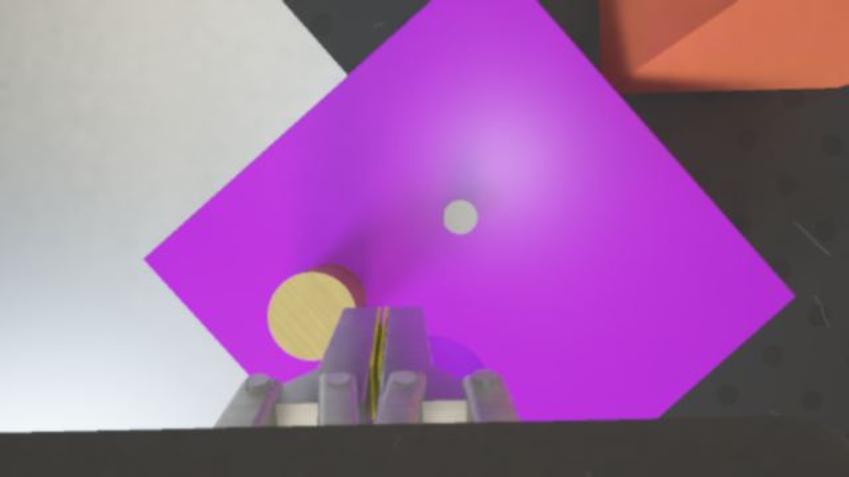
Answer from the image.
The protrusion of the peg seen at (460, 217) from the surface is 1.0 centimetres.
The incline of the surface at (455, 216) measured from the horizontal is 0 degrees.
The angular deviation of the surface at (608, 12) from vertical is 0 degrees.
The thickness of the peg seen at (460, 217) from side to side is 1.2 centimetres.
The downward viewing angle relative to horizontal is 88 degrees.
